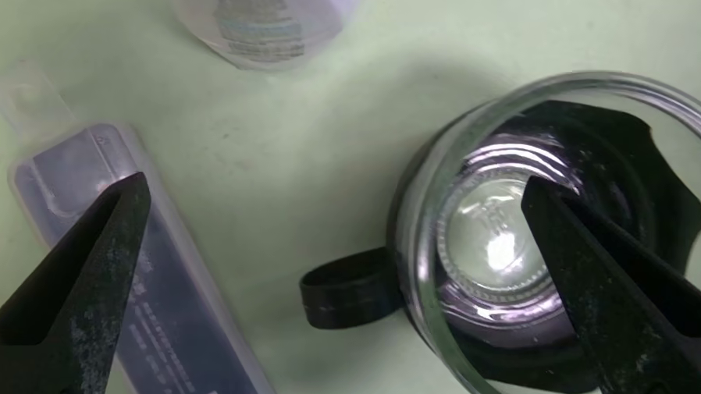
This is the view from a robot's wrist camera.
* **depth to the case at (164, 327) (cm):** 13.2
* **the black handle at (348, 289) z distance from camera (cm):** 11.4
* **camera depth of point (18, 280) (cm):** 14.1
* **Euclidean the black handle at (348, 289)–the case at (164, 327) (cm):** 5.5
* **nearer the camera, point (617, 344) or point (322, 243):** point (617, 344)
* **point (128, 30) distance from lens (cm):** 14.3
